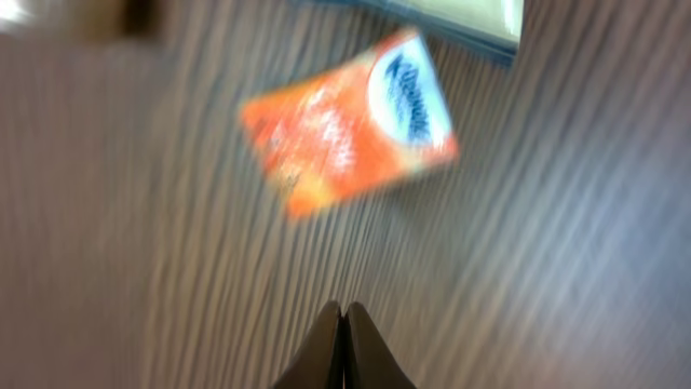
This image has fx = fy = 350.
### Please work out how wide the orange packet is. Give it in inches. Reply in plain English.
I'd put it at 2.2 in.

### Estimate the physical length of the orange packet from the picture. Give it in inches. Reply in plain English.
Roughly 3.4 in.

